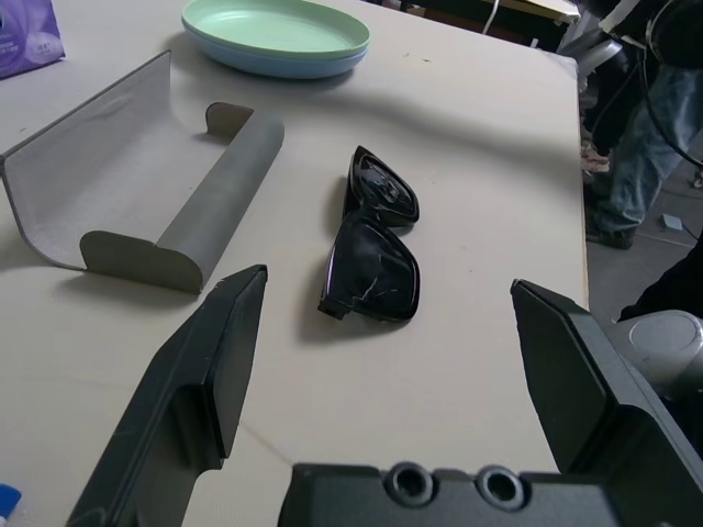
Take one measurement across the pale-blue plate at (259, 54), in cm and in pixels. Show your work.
True span ≈ 15.5 cm
Opposite edges: (199, 48), (355, 66)
Span in pixels = √((355 - 199)² + (66 - 48)²) = 157 px
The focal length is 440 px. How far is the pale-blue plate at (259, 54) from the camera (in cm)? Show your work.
Depth = focal length · true span / span in pixels = 440 · 15.5 / 157 = 43.4 cm
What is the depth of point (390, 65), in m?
0.516
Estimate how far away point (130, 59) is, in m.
0.406
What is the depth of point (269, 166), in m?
0.310
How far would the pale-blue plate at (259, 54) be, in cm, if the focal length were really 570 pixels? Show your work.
Depth = focal length · true span / span in pixels = 570 · 15.5 / 157 = 56.3 cm
